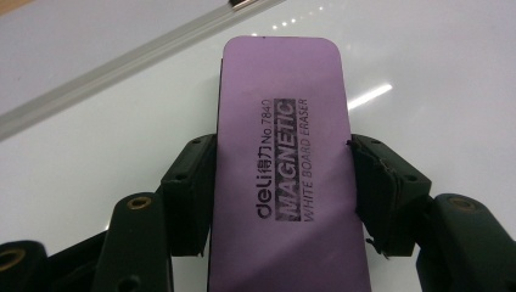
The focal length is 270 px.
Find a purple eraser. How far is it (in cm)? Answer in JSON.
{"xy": [287, 236], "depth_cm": 7.9}
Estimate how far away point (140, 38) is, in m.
0.18
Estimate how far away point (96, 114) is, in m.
0.15
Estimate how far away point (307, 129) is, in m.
0.09
